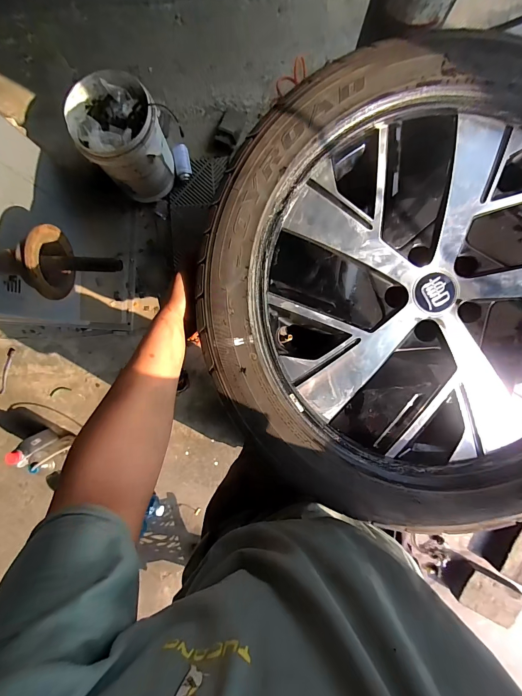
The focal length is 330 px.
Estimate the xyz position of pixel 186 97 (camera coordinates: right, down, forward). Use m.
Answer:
(-0.318, -1.058, 1.402)

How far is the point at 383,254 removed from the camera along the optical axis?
47.6 centimetres

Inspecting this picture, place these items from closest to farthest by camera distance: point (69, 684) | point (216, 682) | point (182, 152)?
point (69, 684) < point (216, 682) < point (182, 152)

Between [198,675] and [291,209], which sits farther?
[291,209]

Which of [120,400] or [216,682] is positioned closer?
[216,682]

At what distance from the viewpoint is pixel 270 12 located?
1422 millimetres

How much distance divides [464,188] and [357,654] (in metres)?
0.547

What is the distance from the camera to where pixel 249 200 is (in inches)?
17.45

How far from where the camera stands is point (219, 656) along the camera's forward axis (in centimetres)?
21.7

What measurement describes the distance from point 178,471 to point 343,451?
1.098 m

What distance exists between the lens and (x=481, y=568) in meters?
1.351

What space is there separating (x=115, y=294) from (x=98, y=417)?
1.064 meters

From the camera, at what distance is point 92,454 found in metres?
0.345

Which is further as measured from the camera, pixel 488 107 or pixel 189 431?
pixel 189 431

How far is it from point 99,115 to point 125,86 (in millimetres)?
128

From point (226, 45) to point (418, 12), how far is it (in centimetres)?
115.8

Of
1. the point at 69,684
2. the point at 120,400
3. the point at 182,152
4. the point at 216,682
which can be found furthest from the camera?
the point at 182,152

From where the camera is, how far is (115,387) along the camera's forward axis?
41.1cm

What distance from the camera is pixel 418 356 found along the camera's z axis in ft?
1.603

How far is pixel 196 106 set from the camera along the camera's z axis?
1.404m

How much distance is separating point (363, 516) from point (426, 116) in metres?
0.572

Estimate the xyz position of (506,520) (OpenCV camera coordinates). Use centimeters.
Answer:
(34.4, 24.1, 46.4)

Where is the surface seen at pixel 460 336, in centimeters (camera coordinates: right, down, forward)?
(28.9, -1.6, 48.3)
